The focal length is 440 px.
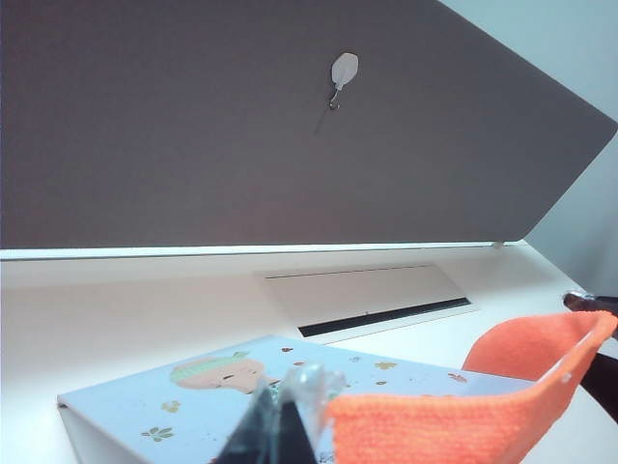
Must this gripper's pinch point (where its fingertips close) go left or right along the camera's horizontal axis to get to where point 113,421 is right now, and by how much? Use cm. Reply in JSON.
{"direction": "left", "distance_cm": 11.3}

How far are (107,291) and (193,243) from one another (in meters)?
0.10

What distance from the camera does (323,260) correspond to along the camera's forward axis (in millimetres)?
616

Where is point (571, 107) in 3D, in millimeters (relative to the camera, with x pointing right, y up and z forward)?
(414, 204, 718)

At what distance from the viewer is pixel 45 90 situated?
0.977ft

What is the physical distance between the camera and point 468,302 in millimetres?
723

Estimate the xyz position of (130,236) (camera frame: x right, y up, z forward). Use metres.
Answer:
(-0.180, -0.003, 0.424)

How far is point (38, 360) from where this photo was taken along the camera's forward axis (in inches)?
12.89

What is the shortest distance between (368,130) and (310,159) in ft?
0.25

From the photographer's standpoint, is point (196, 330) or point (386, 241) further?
point (386, 241)

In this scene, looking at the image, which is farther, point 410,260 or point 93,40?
point 410,260

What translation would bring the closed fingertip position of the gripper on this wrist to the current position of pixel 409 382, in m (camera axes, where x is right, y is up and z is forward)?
(0.070, -0.060, 0.195)

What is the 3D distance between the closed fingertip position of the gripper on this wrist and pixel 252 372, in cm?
25.4

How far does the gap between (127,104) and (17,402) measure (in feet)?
0.73

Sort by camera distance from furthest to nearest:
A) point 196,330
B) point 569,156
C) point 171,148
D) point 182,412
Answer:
point 569,156 > point 196,330 > point 171,148 > point 182,412

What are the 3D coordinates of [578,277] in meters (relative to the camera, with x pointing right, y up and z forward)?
(0.731, -0.125, 1.233)

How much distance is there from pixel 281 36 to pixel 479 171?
45.0 centimetres

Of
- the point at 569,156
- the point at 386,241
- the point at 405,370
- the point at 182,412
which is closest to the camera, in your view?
the point at 182,412

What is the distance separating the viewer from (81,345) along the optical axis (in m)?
0.35

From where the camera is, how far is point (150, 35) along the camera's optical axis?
0.31m

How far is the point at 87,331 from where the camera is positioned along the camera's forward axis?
14.40 inches

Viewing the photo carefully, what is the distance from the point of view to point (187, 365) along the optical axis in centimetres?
36.2

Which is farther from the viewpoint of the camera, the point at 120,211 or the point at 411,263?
the point at 411,263

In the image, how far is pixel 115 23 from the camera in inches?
11.53

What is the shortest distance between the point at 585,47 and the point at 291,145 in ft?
3.19

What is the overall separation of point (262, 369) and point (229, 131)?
210 millimetres

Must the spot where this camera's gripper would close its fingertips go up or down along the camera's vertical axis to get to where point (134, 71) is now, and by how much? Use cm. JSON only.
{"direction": "up", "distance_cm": 15.6}
